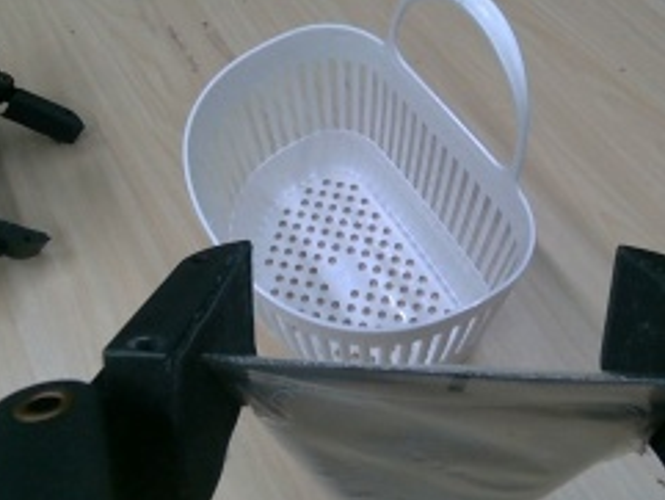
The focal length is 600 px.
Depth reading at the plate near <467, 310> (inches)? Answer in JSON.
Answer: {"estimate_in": null}
